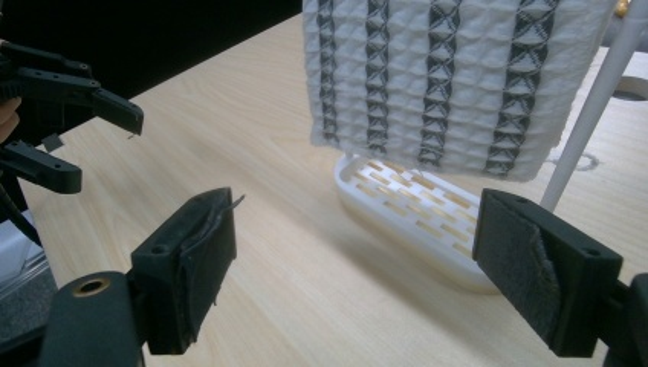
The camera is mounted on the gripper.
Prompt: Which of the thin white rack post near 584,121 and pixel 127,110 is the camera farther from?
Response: The more distant is pixel 127,110.

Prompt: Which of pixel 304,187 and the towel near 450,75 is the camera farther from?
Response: The more distant is pixel 304,187.

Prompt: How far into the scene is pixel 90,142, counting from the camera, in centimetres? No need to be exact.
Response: It's 44 centimetres away.

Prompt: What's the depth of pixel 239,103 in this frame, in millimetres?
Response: About 444 millimetres.

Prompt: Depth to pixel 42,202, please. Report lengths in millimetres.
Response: Its depth is about 362 millimetres.

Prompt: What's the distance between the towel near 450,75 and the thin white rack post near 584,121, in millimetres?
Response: Just about 58 millimetres.

